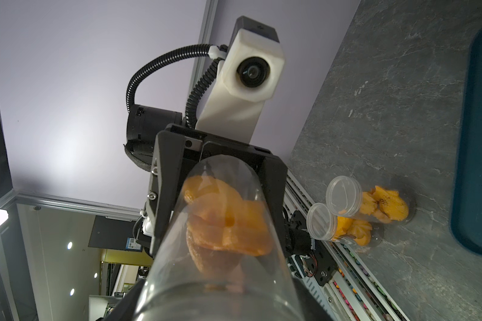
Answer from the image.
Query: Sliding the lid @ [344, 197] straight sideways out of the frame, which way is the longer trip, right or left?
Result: left
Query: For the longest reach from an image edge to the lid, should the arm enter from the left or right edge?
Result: left
